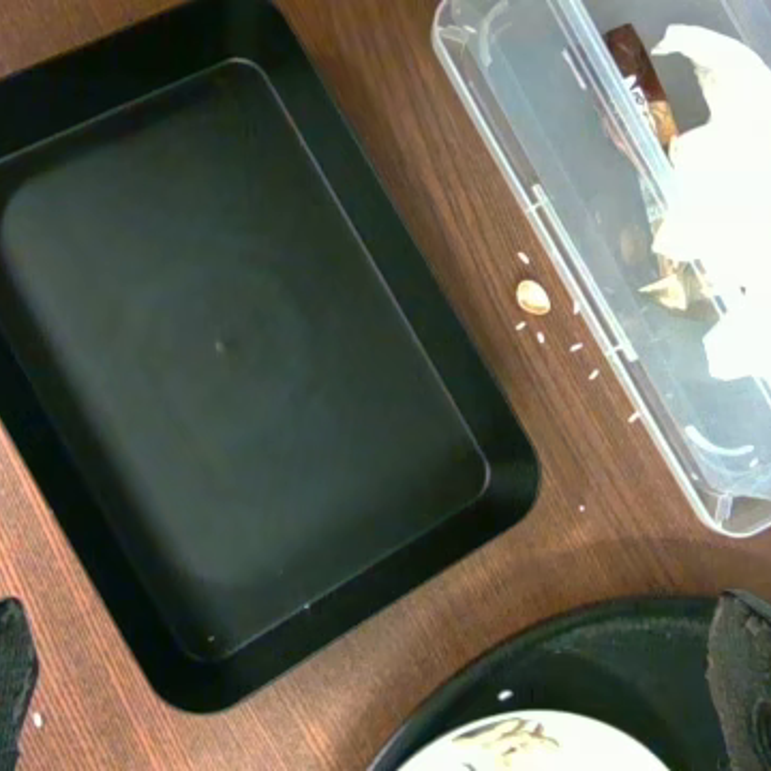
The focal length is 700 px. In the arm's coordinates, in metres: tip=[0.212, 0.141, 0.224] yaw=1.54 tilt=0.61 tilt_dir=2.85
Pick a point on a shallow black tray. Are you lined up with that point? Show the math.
Shallow black tray: at (234, 375)
Spot straight below the gripper: (282, 523)
Gap right in the picture ≈ -0.025 m
Gap up in the picture ≈ 0.068 m
Picture right, in the arm's axes = (cos(yaw), sin(yaw)) = (cos(1.54), sin(1.54)) = (0.031, 1.000)
Picture up, in the arm's axes = (-sin(yaw), cos(yaw)) = (-1.000, 0.031)
Move = gap right * picture right + gap up * picture up = -0.025 * (0.031, 1.000) + 0.068 * (-1.000, 0.031) = (-0.069, -0.023) m
Target = tip + move = (0.212, 0.141) + (-0.069, -0.023) = (0.143, 0.118) m
Length of the move = sqrt((-0.069)^2 + (-0.023)^2) = 0.073 m
Lined up (within 0.02 m)? 0.073 >= 0.02, so no
